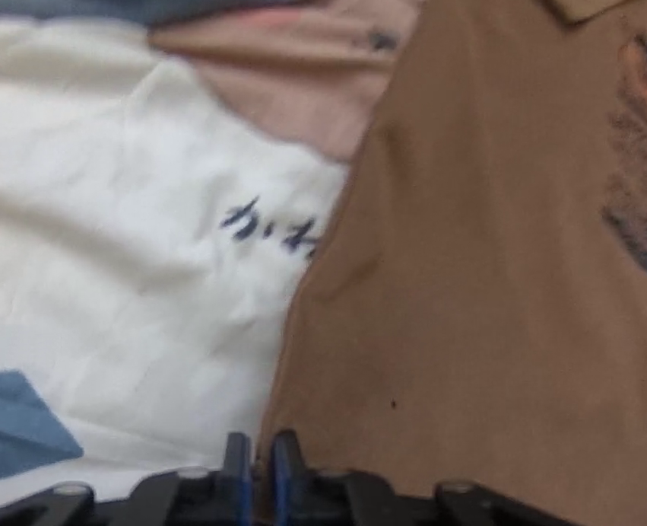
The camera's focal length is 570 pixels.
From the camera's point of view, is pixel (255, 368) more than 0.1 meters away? yep
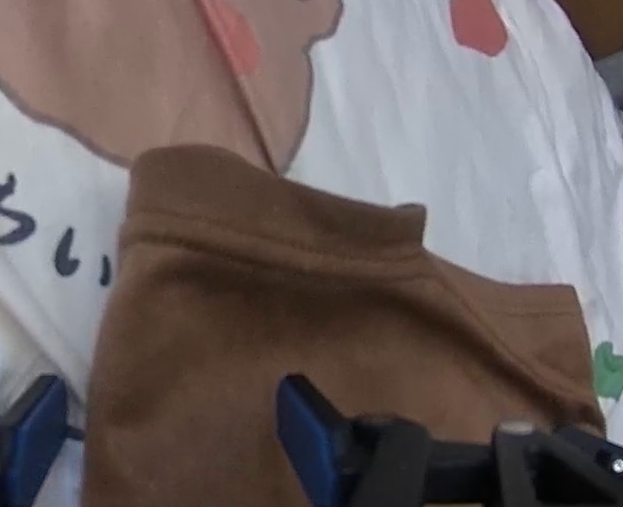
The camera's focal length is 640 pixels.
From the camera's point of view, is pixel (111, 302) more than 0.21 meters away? nope
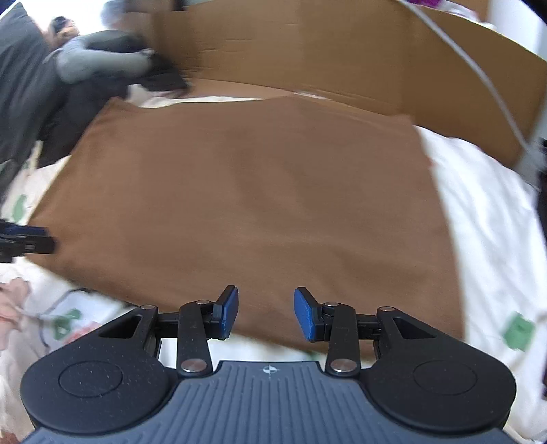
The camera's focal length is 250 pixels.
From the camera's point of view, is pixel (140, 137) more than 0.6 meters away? nope
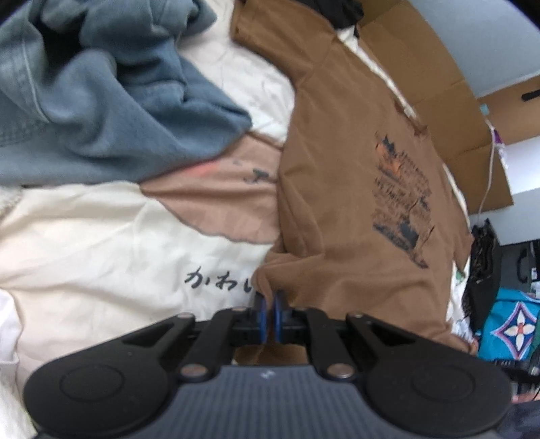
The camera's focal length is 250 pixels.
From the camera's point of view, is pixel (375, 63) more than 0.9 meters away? nope
